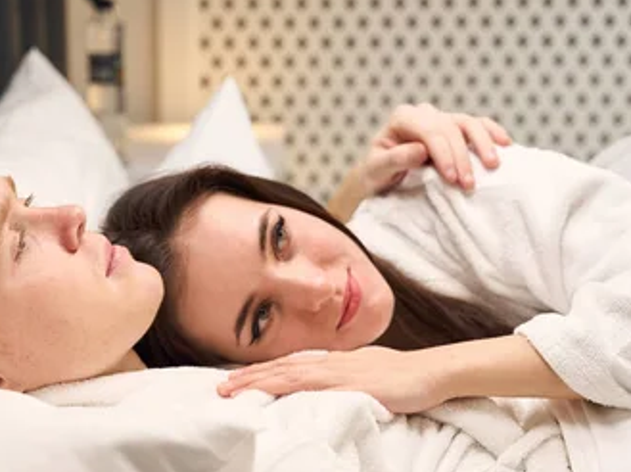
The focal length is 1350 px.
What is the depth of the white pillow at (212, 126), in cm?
210.2
